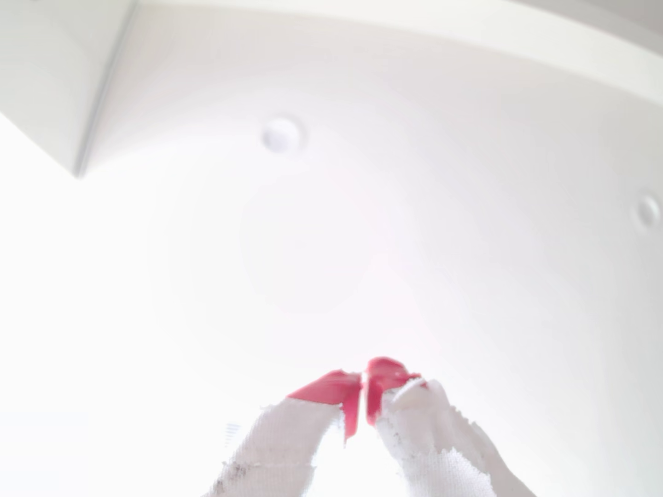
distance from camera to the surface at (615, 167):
57.6 centimeters
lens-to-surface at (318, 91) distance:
57.5 centimeters
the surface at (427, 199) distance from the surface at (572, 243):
16.9 centimeters
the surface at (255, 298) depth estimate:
54.8 centimeters
